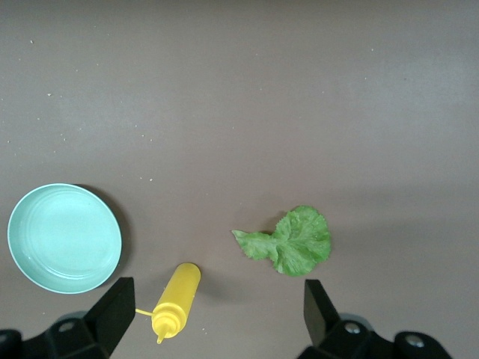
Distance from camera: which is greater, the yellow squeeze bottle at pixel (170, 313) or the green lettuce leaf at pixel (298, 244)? The green lettuce leaf.
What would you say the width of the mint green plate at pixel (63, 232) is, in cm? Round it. Approx. 20cm.
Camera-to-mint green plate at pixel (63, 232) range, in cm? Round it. Approx. 52cm.
